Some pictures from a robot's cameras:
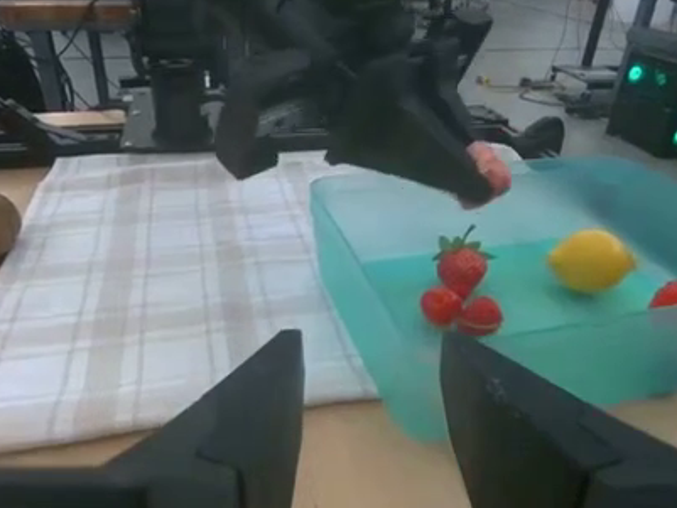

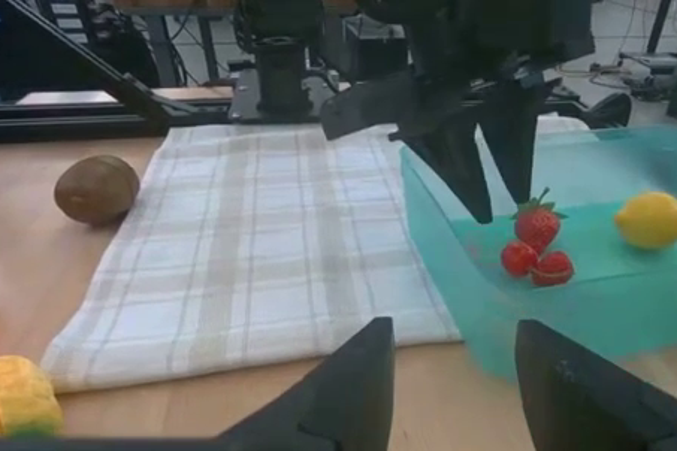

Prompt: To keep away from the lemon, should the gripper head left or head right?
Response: left

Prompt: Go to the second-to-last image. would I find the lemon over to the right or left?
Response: right

